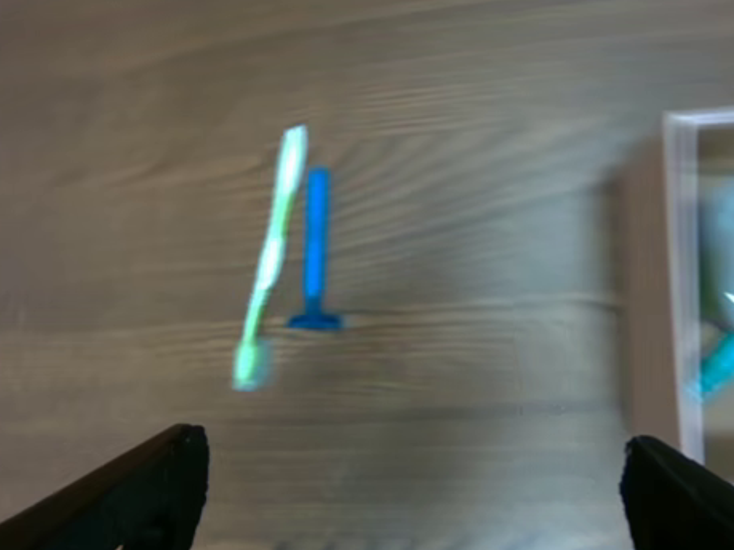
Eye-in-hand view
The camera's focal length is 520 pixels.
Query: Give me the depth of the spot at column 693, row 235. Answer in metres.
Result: It's 0.246 m away.
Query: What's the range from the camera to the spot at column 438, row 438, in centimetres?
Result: Roughly 36.0 cm from the viewpoint.
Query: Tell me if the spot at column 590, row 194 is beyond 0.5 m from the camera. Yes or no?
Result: No
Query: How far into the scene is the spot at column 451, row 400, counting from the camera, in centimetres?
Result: Roughly 35.9 cm from the viewpoint.
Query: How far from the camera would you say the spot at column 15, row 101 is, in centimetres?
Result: Around 42.9 cm.
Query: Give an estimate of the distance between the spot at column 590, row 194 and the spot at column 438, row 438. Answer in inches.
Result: Roughly 7.8 in in a straight line.
